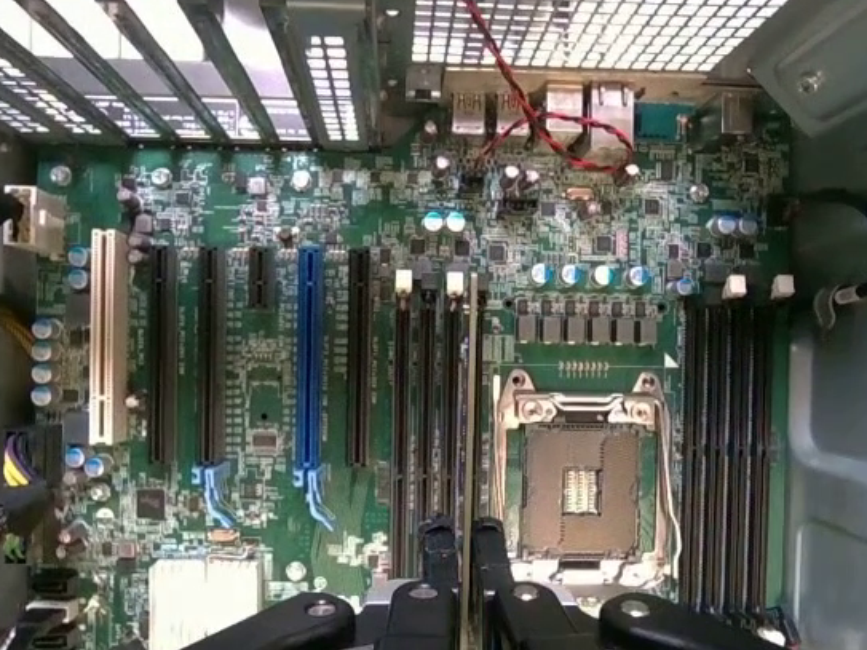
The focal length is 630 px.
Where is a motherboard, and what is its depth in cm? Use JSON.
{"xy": [275, 328], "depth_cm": 26.6}
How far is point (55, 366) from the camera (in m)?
0.259
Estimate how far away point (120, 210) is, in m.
0.262
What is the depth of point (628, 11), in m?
0.191
